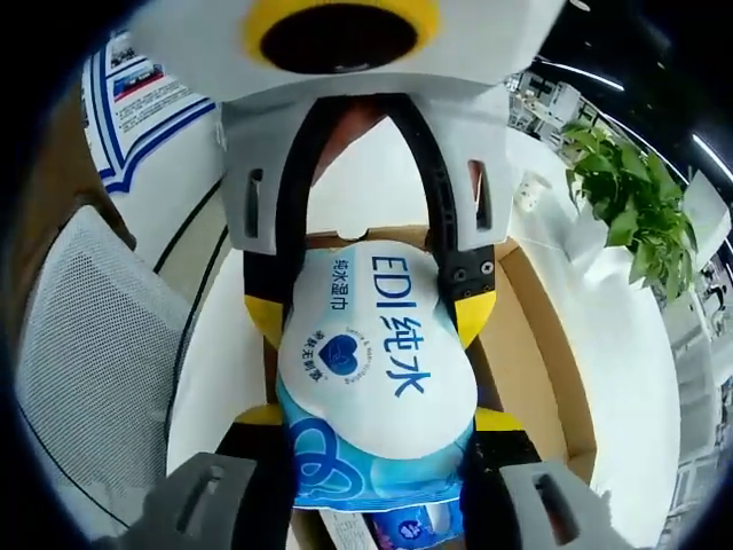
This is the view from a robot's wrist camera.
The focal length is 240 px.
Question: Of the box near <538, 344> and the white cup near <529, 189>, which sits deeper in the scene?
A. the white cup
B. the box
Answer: A

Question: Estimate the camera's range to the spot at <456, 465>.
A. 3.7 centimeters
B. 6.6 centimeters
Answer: B

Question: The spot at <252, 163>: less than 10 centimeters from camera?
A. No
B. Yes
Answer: B

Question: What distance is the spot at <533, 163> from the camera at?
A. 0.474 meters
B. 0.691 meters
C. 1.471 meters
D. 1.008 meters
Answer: B

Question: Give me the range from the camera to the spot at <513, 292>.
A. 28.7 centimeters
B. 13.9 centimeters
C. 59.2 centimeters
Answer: A

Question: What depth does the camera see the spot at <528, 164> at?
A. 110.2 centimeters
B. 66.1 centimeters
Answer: B

